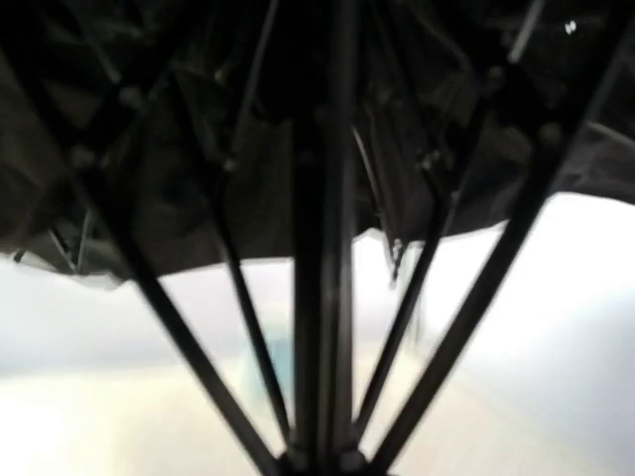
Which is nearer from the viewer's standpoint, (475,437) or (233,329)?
(475,437)

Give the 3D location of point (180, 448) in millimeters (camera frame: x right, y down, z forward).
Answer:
(-132, 209, 473)

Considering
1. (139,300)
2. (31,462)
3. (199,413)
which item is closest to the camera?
(31,462)

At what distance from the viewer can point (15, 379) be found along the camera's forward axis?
59.3cm

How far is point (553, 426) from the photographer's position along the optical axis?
1.672 ft

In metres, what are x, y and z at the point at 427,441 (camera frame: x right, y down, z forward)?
(0.117, 0.208, 0.491)

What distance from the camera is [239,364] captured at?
68.2cm

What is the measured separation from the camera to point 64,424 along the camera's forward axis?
50.2 cm

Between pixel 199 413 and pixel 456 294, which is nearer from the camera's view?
pixel 199 413

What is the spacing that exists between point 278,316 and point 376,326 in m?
0.247

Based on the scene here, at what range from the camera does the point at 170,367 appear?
2.166ft

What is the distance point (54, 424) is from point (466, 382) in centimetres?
49.8

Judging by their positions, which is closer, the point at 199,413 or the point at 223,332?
the point at 199,413

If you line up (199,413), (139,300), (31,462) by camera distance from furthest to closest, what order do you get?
1. (139,300)
2. (199,413)
3. (31,462)

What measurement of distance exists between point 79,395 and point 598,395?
644 millimetres

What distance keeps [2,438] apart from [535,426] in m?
0.575

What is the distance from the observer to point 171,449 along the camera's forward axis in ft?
1.545

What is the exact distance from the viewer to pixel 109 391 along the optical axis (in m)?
0.584

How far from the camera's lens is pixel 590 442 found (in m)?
0.476

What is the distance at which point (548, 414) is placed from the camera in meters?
0.537

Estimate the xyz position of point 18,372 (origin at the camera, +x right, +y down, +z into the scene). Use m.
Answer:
(-0.398, 0.181, 0.615)

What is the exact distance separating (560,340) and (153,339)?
0.578 m

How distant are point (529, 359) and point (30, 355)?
0.716 metres
